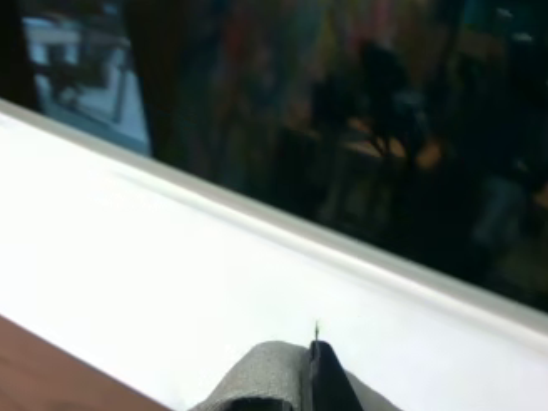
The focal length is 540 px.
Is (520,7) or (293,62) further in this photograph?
(293,62)

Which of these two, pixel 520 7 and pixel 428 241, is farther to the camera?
pixel 428 241

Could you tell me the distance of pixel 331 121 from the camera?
0.71m

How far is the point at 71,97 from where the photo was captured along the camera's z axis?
880 mm

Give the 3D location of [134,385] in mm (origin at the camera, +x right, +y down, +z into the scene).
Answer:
(-232, 300, 927)

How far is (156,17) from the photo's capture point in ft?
2.55

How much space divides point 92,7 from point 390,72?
466 millimetres

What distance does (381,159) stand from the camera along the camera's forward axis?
2.268 feet

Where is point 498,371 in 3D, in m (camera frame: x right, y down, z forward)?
(0.277, 0.204, 0.658)

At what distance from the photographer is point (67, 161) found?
85.8 cm

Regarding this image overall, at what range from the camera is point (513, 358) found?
2.118 ft

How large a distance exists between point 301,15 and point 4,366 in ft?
2.40

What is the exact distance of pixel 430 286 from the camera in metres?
0.67

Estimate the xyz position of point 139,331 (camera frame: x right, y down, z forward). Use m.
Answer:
(-0.215, 0.202, 0.889)

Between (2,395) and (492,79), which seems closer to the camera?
(492,79)

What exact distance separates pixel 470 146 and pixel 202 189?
0.37 meters

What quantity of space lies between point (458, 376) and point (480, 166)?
0.27 m

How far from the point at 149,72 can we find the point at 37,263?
0.39m

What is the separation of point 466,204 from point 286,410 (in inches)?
25.07

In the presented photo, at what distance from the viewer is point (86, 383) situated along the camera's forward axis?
917 mm

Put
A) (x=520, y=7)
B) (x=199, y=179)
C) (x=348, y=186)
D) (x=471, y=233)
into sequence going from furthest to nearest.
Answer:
1. (x=199, y=179)
2. (x=348, y=186)
3. (x=471, y=233)
4. (x=520, y=7)

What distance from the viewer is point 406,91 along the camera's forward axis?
65.5cm

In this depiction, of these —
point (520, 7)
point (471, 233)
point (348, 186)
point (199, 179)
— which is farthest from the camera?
point (199, 179)
